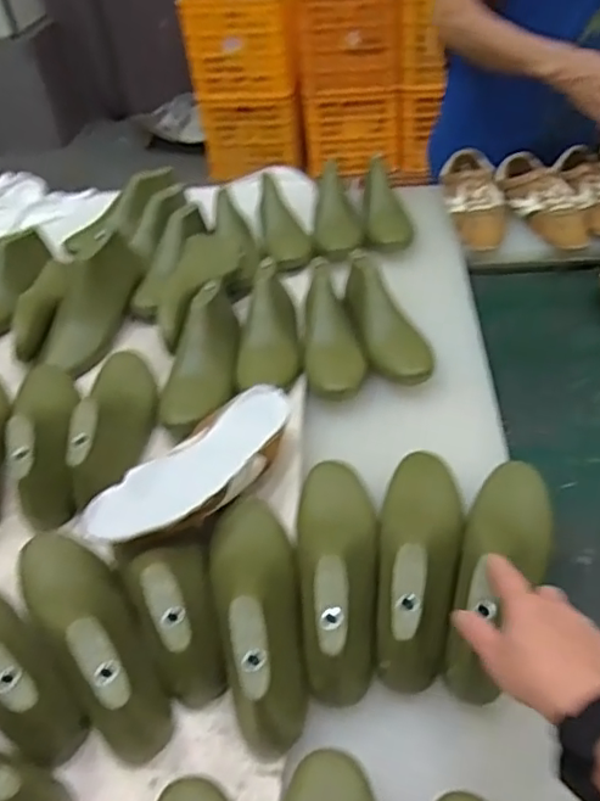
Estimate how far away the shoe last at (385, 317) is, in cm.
90.0
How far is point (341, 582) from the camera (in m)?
0.585
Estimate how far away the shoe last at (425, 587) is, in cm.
63.6
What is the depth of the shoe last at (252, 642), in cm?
60.0
